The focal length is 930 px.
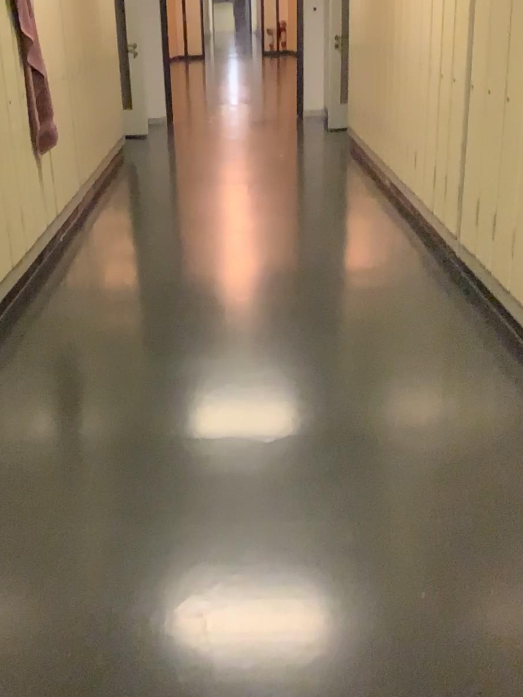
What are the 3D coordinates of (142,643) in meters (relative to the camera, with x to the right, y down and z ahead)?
(-0.28, 0.70, 2.17)

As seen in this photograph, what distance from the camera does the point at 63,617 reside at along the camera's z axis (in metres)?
2.27

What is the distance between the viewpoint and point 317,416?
336 centimetres

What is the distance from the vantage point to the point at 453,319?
435cm

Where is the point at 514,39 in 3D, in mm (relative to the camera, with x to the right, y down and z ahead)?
(1025, -1253, 3936)

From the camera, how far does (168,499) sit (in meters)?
2.81

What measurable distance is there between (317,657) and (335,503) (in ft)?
2.34

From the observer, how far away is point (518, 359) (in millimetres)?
3866

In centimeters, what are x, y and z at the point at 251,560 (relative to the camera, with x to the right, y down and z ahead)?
(-3, 57, 250)

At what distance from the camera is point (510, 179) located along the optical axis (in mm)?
4001

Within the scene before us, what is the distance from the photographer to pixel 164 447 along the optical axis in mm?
3151

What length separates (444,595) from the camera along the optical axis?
2.33m

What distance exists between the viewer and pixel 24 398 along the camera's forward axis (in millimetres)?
3572

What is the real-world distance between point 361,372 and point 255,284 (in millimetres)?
1330
